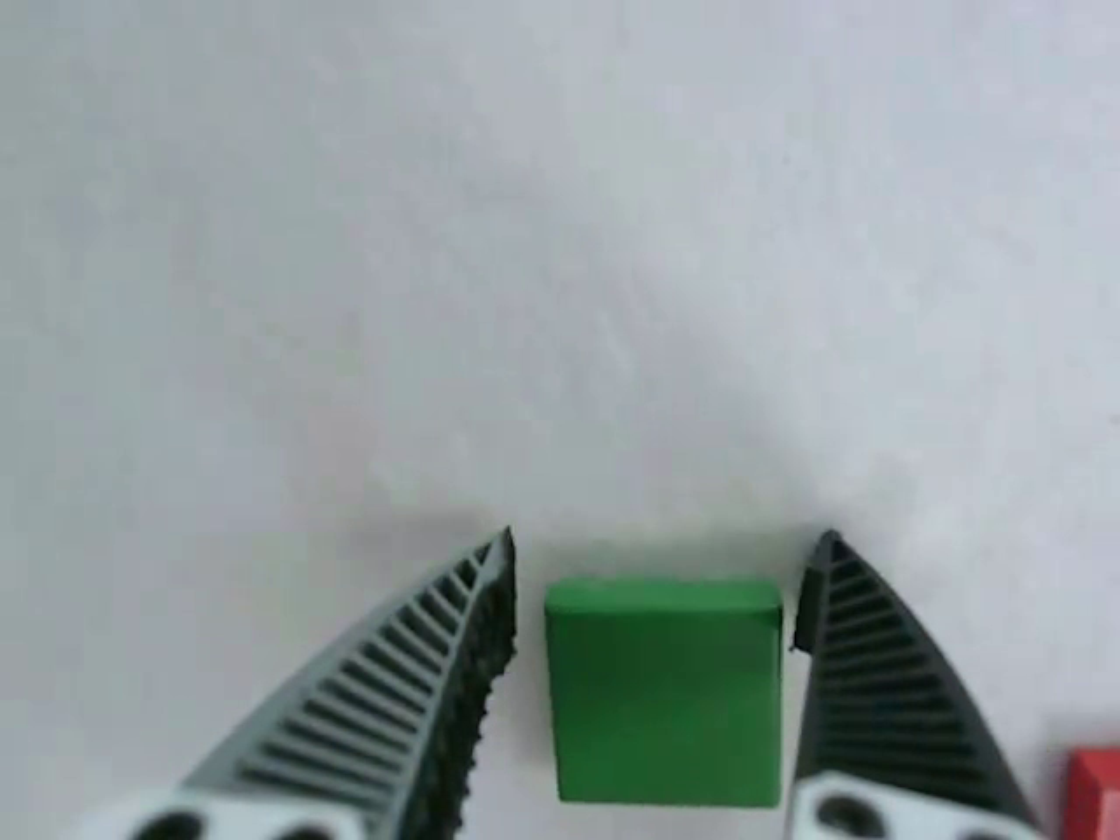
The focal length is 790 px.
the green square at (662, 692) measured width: 34 mm.
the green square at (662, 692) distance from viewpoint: 119 mm.
